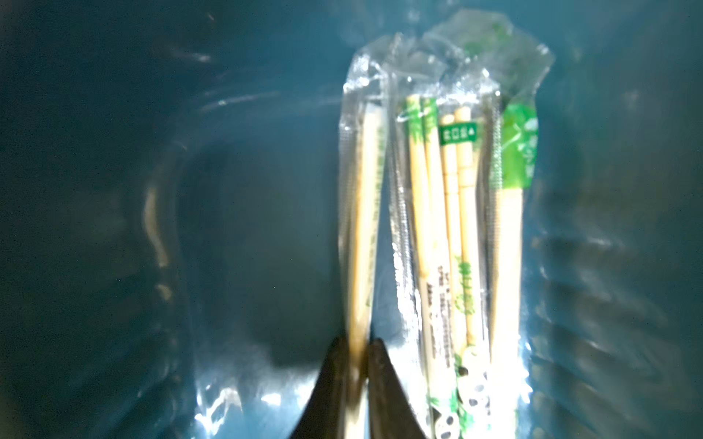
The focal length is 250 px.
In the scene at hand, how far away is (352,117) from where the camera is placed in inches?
3.05

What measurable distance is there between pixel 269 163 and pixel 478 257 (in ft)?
0.247

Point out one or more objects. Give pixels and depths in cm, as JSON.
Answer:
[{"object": "storage box", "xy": [227, 227], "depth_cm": 8.4}, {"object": "chopstick pairs", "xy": [449, 227], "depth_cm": 7.9}]

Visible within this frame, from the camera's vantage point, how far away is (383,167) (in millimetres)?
78

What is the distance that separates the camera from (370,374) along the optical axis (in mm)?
77

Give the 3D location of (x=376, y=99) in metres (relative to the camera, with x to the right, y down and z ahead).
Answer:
(0.007, -0.033, 0.076)

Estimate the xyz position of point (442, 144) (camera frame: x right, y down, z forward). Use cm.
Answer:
(2.8, -2.0, 7.7)

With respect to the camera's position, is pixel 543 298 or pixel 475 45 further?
pixel 543 298

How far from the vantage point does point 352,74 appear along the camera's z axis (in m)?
0.074

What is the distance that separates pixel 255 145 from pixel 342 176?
31 millimetres

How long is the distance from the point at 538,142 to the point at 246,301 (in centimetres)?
11.4

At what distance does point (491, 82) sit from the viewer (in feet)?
0.244

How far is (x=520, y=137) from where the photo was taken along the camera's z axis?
75 millimetres

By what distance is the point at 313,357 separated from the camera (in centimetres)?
9.2

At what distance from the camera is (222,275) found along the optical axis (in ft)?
0.281

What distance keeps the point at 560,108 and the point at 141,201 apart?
0.458ft
